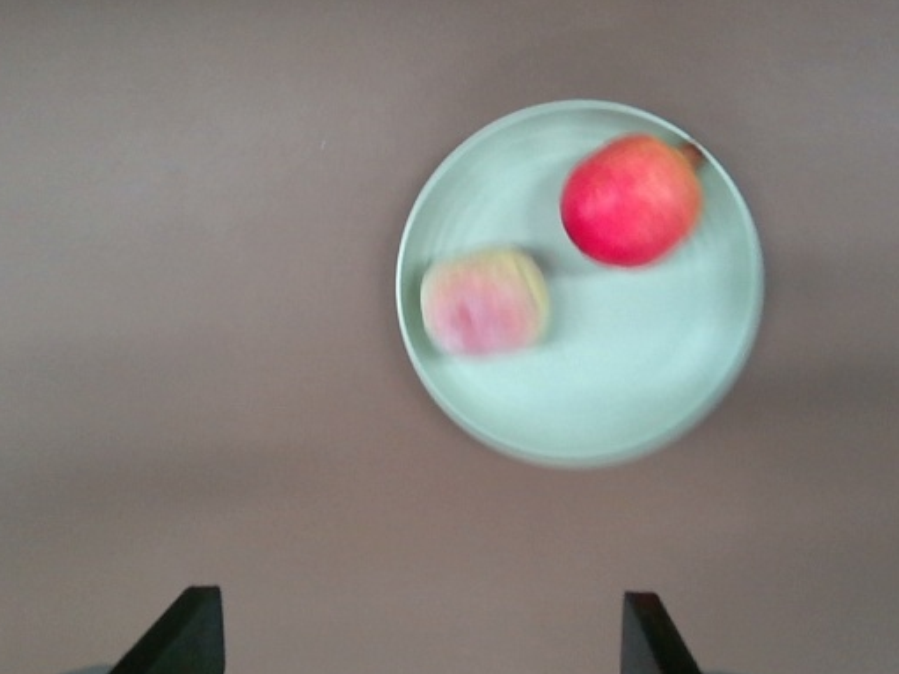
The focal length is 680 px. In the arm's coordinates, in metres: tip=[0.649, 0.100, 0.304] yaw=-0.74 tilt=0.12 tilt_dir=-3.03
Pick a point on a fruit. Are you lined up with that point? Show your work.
Fruit: at (632, 197)
Spot straight below the gripper: (488, 356)
Gap right in the image ≈ 0.084 m
Gap up in the image ≈ 0.101 m
Image right, in the arm's axes = (cos(yaw), sin(yaw)) = (cos(-0.74), sin(-0.74)) = (0.738, -0.674)
Image up, in the arm's axes = (-sin(yaw), cos(yaw)) = (0.674, 0.738)
Move = gap right × image right + gap up × image up = 0.084 × (0.738, -0.674) + 0.101 × (0.674, 0.738) = (0.130, 0.018) m
Target = tip + move = (0.649, 0.100) + (0.130, 0.018) = (0.779, 0.118) m
Length of the move = √(0.130² + 0.018²) = 0.131 m
Lined up (within 0.02 m)? 0.131 ≥ 0.02, so no
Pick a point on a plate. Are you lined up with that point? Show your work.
Plate: at (648, 345)
Spot straight below the gripper: (488, 356)
Gap right in the image ≈ 0.106 m
Gap up in the image ≈ 0.007 m
Image right, in the arm's axes = (cos(yaw), sin(yaw)) = (cos(-0.74), sin(-0.74)) = (0.738, -0.674)
Image up, in the arm's axes = (-sin(yaw), cos(yaw)) = (0.674, 0.738)
Move = gap right × image right + gap up × image up = 0.106 × (0.738, -0.674) + 0.007 × (0.674, 0.738) = (0.083, -0.066) m
Target = tip + move = (0.649, 0.100) + (0.083, -0.066) = (0.732, 0.034) m
Length of the move = √(0.083² + (-0.066)²) = 0.106 m
Lined up (within 0.02 m)? 0.106 ≥ 0.02, so no
